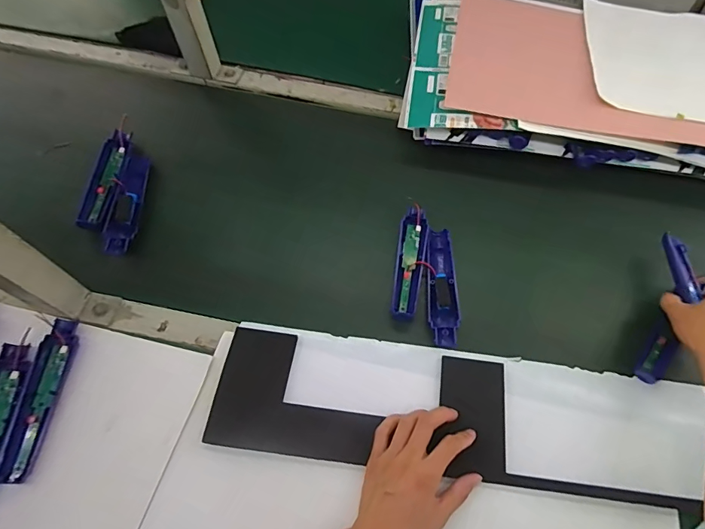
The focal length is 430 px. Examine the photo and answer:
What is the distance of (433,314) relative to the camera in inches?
21.78

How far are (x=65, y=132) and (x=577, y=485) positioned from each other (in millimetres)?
948

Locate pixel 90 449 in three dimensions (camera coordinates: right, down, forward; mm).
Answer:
(-270, 192, 474)

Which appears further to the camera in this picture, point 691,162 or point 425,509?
point 691,162

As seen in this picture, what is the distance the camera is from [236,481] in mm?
474

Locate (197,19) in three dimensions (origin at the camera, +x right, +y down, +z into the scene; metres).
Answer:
(-0.244, -0.390, 0.699)

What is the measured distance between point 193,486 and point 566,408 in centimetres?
42.4

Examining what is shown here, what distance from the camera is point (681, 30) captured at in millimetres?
760

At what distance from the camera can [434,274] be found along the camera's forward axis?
0.574 meters

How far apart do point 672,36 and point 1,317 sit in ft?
3.738

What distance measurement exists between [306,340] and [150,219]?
0.295 metres

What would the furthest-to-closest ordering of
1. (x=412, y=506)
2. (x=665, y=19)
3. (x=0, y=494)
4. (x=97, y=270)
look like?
1. (x=665, y=19)
2. (x=97, y=270)
3. (x=0, y=494)
4. (x=412, y=506)

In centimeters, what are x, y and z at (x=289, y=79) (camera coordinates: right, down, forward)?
(-10.9, -33.0, 77.1)

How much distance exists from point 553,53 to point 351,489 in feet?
2.359

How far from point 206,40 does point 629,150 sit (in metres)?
0.696

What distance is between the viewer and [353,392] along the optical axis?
0.509 m

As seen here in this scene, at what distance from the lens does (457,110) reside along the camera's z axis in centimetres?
63.3

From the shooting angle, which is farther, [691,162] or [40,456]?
[691,162]

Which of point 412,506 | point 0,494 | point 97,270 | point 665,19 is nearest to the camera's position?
point 412,506

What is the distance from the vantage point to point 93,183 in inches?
25.42

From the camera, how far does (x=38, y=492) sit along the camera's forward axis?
18.20 inches

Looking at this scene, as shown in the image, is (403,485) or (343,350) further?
(343,350)

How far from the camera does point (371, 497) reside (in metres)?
0.428
